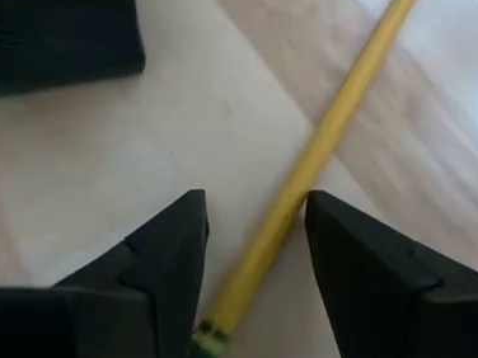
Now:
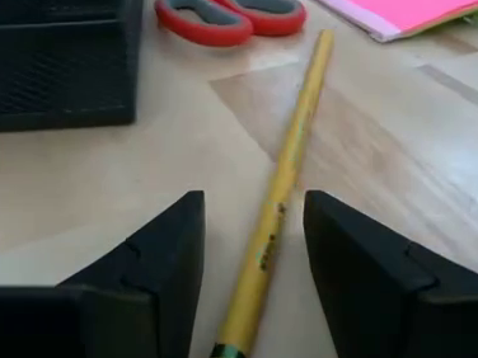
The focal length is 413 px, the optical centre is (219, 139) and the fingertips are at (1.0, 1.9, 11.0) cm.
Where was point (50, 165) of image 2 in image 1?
[51, 137]
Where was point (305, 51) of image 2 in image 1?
out of view
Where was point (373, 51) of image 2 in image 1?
out of view
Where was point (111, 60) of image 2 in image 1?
[108, 15]
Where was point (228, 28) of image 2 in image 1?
out of view
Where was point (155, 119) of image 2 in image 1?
[165, 66]
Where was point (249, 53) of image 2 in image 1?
out of view
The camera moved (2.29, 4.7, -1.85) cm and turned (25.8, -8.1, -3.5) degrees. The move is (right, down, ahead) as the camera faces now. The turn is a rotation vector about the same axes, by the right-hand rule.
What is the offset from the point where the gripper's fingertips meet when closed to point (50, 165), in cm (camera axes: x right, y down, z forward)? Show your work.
Match in image 1: (51, 137)
Lens distortion: small
With the camera's turn undone = (51, 137) rotated by (-25.8, 8.1, 3.5) degrees = (98, 322)
Disparity in y = 322 − 165 = 157 px
Pixels from centre = 322 − 139 = 183 px
Depth = (focal length × move down − pixels from centre × move ahead) / disparity = (413 × 4.7 − 183 × (-1.85)) / 157 = (1941.1 − (-338.55)) / 157 = 2279.65 / 157 = 14.5 cm
Right of the camera = (x − centre x) × depth / focal length = (50 − 219) × 14.5 / 413 = -5.9 cm
Down from the camera = (y − centre y) × depth / focal length = (165 − 139) × 14.5 / 413 = 0.9 cm
From the fingertips = (right, down, depth) − fingertips = (-5.9, 0.9, 14.5) − (1.0, 1.9, 11.0) = (-6.9, -1.0, 3.5) cm
Between the fingers? no
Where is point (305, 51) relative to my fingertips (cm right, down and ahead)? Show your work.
Match in image 1: out of view, so can't triangulate
Depth by eye ≈ 21.3 cm
Right of the camera = (x − centre x) × depth / focal length = (305 − 219) × 21.3 / 413 = 4.4 cm
Down from the camera = (y − centre y) × depth / focal length = (51 − 139) × 21.3 / 413 = -4.5 cm
From the fingertips = (right, down, depth) − fingertips = (4.4, -4.5, 21.3) − (1.0, 1.9, 11.0) = (3.4, -6.4, 10.3) cm
Between the fingers? no
